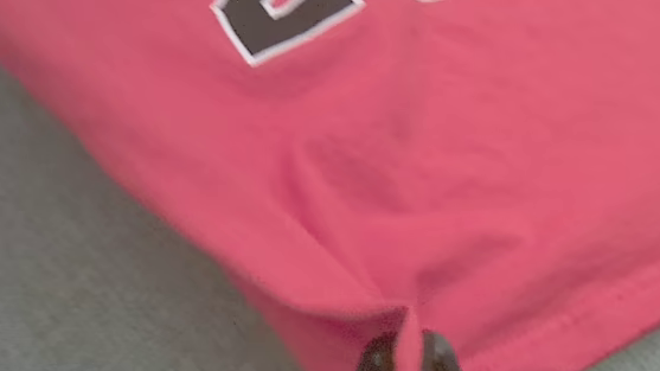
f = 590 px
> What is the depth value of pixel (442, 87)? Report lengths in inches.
around 7.9 inches
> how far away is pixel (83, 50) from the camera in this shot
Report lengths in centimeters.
around 19.6 centimeters
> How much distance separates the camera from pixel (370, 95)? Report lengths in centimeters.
around 19.5 centimeters
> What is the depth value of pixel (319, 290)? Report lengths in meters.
around 0.129 meters
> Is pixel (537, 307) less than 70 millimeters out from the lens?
no
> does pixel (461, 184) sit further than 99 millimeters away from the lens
yes
